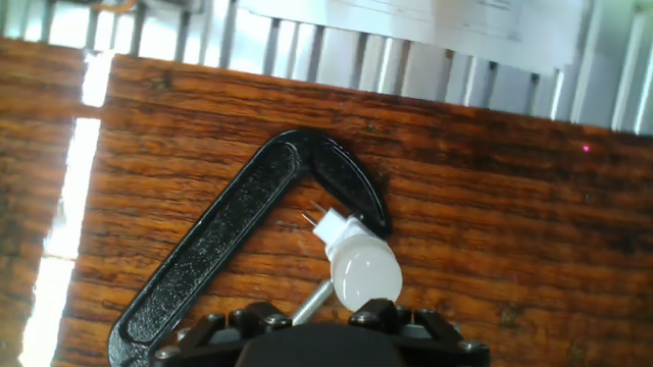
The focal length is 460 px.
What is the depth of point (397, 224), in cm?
42.2
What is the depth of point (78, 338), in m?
0.427
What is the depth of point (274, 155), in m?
0.404
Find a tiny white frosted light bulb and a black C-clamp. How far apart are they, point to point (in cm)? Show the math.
Tiny white frosted light bulb: pixel (365, 270), depth ≈ 32.1 cm
Black C-clamp: pixel (300, 154), depth ≈ 40.3 cm
Gap across the image ≈ 9.9 cm
Depth gap = 40.3 − 32.1 = 8.2 cm
Distance = √(gap across the image² + depth gap²) = √(9.9² + 8.2²) = 12.9 cm
